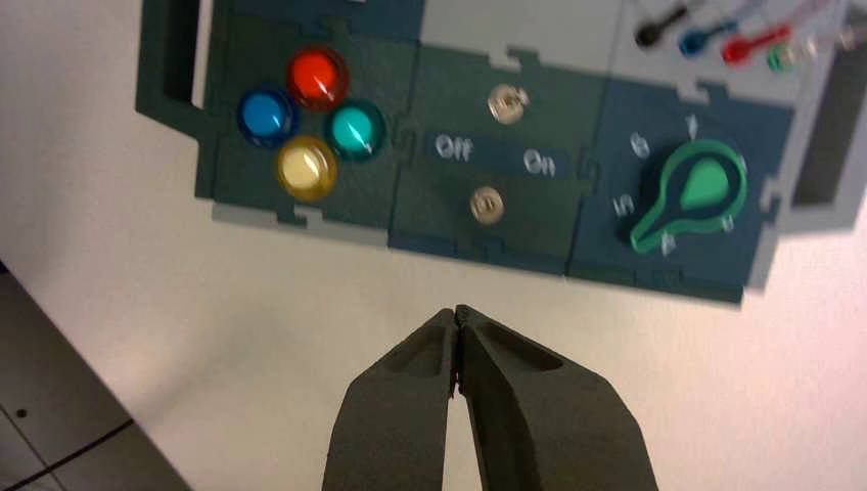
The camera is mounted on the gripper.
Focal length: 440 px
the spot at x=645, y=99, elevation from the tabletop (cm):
8.5
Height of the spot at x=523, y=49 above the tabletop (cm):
8.4
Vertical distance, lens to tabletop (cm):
32.1
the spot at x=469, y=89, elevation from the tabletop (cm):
8.4
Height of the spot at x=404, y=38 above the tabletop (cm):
8.4
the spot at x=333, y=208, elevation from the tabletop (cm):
8.4
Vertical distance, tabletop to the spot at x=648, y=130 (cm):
8.5
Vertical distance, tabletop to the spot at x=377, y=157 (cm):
8.4
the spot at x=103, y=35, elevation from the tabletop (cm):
0.0
